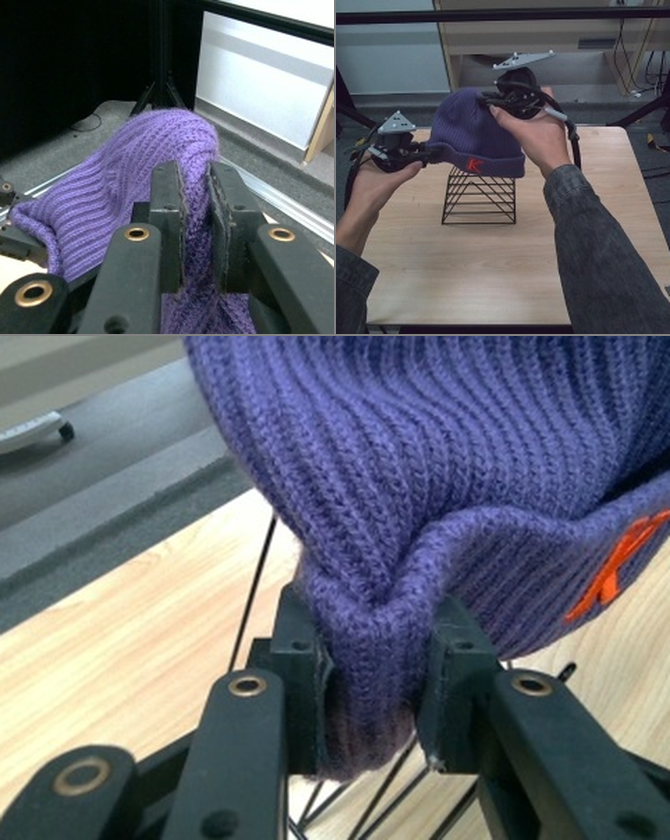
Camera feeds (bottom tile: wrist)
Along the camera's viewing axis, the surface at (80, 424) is 165.2cm out.
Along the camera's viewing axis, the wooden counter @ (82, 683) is 35.5cm out.
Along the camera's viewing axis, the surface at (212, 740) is 5.8cm out.
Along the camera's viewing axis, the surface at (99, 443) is 157.2cm out.
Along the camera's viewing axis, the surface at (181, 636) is 38.2cm out.
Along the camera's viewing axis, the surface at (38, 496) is 139.8cm out.
